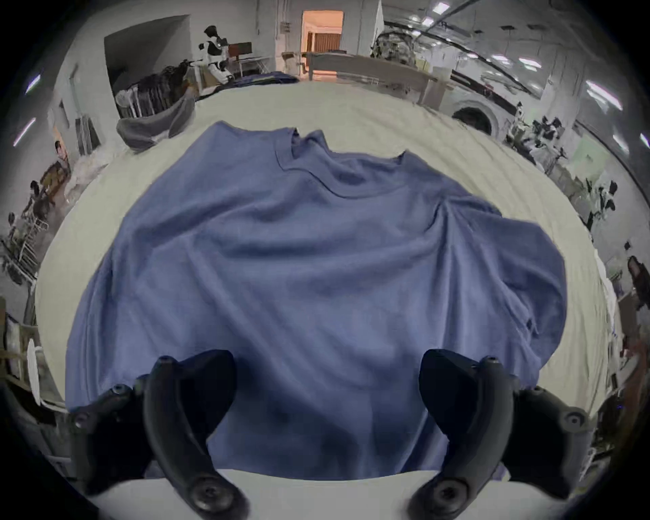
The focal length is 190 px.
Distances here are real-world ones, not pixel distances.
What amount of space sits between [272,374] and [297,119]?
0.35 m

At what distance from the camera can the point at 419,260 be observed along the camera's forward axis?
0.488 feet

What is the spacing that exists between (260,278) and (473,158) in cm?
46.8

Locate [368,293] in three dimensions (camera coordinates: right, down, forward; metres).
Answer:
(0.030, 0.023, 0.132)

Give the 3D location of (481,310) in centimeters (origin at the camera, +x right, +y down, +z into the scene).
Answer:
(13.8, 4.5, 13.0)

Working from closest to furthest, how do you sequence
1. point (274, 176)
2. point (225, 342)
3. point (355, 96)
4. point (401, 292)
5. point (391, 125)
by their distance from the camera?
point (225, 342) < point (401, 292) < point (274, 176) < point (391, 125) < point (355, 96)

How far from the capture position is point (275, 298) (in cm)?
12.4

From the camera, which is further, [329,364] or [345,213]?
[345,213]

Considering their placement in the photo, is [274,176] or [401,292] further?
[274,176]

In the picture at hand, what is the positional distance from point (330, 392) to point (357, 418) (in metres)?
0.03

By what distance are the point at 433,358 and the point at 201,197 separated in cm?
21.1

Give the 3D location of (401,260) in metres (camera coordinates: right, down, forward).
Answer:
(0.061, 0.000, 0.146)

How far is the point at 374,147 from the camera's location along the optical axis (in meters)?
0.23

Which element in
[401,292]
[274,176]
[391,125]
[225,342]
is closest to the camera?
[225,342]

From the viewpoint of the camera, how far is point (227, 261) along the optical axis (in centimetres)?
13.1

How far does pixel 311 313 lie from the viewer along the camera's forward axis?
0.12 m

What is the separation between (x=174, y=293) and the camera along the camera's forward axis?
0.12 m

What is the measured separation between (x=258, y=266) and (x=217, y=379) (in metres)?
0.08

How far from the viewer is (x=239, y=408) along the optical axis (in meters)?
0.09

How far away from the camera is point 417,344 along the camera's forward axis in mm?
116

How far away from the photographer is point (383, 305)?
0.13m

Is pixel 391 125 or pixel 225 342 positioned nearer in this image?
pixel 225 342

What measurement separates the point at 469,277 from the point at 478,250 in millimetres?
43
